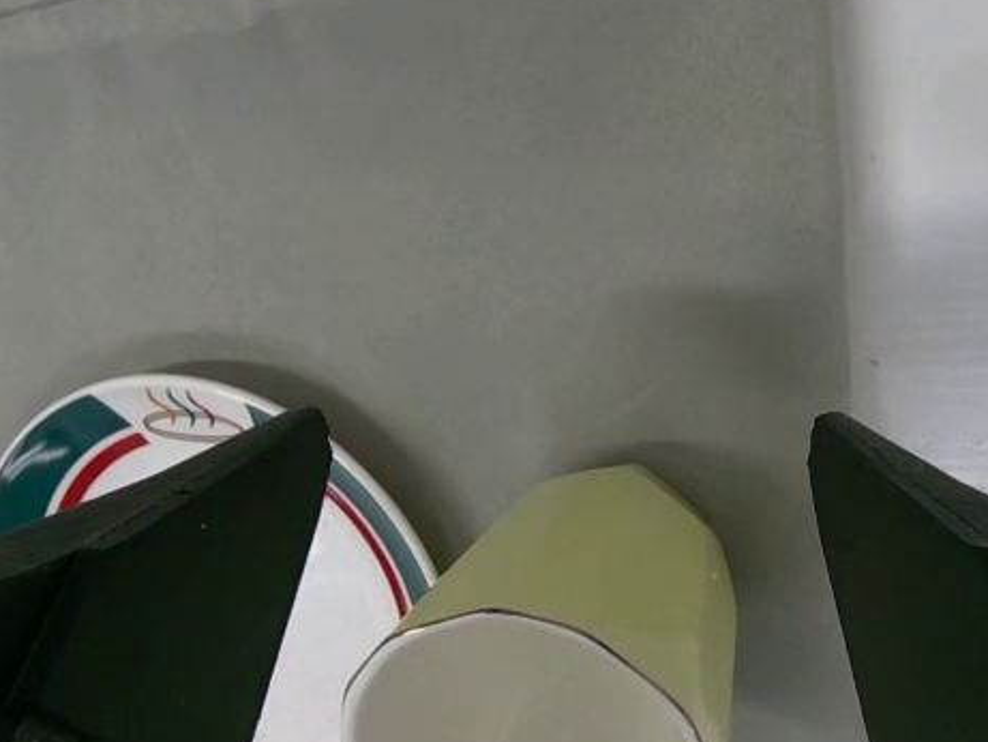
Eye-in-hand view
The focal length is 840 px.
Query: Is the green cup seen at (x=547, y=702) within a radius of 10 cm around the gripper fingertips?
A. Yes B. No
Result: A. Yes
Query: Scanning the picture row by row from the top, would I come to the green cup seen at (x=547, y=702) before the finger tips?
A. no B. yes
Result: A. no
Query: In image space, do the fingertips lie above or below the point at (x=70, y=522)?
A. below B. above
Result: B. above
